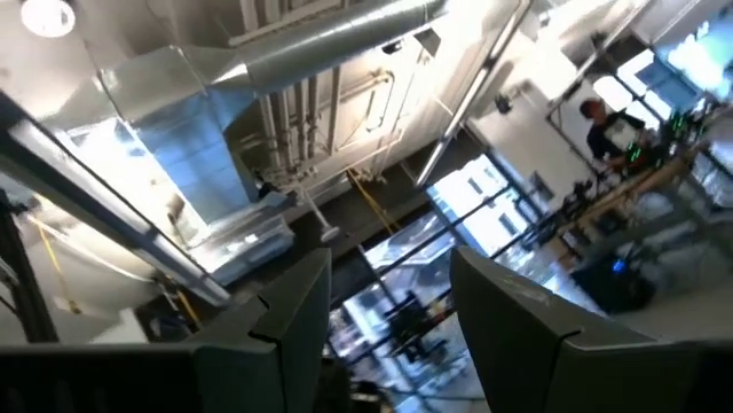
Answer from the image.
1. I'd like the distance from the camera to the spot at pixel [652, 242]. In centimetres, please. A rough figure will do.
332 centimetres
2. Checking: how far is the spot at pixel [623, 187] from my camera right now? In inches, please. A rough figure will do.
137 inches
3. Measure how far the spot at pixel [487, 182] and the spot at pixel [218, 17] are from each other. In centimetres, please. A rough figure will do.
369 centimetres
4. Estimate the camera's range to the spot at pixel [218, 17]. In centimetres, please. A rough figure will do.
186 centimetres
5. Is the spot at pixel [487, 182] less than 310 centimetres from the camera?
No
